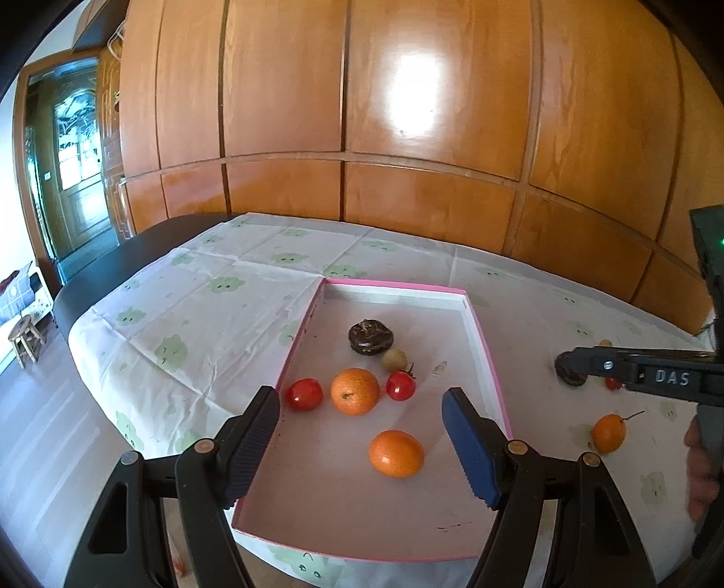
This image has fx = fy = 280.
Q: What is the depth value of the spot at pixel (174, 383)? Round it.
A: 24 centimetres.
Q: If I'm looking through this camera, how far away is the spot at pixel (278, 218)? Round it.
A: 64 centimetres.
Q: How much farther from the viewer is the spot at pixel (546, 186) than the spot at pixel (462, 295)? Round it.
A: 8 centimetres.
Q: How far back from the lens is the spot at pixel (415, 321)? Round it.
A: 33 centimetres.
